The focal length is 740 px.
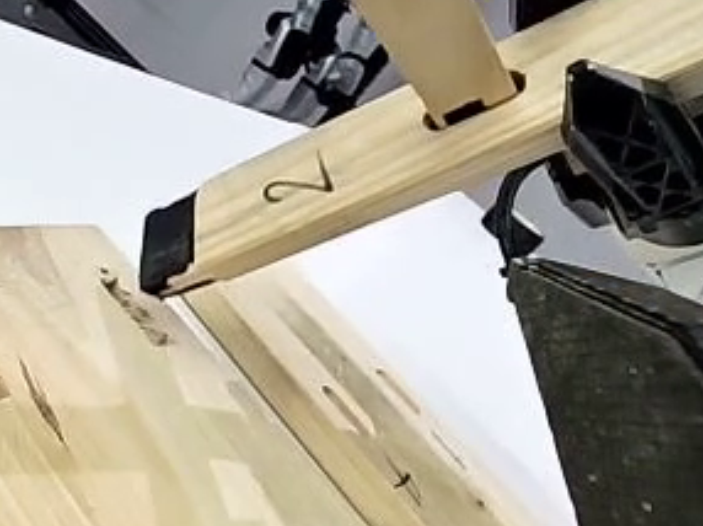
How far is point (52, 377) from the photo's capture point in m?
0.219

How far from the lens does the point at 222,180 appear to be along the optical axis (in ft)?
1.007

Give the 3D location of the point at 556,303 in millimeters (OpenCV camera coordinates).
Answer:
(24, 5, 94)

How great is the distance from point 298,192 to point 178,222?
0.055 m

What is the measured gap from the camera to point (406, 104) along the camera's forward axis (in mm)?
286

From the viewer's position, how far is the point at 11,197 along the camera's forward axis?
0.331m

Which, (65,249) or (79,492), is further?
(65,249)

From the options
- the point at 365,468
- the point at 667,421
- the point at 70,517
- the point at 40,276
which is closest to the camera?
the point at 667,421

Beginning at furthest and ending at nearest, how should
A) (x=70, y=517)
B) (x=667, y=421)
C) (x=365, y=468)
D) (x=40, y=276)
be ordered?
(x=365, y=468)
(x=40, y=276)
(x=70, y=517)
(x=667, y=421)

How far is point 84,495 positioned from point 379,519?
0.501 ft

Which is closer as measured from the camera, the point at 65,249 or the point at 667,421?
the point at 667,421

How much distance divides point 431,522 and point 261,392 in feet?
0.292

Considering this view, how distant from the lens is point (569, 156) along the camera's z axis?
0.277 metres

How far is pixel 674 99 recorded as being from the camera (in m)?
0.259

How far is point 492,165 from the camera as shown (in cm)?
27.3

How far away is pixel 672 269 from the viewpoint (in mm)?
309

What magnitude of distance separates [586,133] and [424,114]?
0.056 meters

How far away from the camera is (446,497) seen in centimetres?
36.7

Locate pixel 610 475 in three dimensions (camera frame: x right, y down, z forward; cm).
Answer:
(2.5, 2.1, 8.2)

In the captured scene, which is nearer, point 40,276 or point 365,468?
point 40,276

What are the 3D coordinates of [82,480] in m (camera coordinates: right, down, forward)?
(-0.074, 0.060, 0.200)

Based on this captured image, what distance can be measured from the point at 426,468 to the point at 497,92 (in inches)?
7.63
